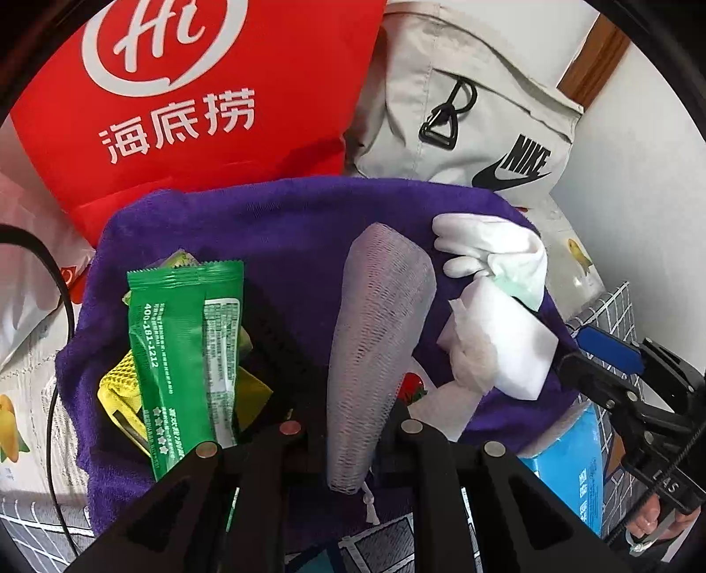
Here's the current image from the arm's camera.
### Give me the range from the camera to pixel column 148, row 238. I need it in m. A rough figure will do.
approximately 0.14 m

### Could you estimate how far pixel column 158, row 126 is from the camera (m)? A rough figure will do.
approximately 0.10 m

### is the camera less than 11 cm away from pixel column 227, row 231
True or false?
false

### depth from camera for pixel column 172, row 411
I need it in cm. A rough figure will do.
approximately 9 cm

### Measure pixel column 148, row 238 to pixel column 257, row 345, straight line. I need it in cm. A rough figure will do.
approximately 11 cm

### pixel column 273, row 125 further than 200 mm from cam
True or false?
false

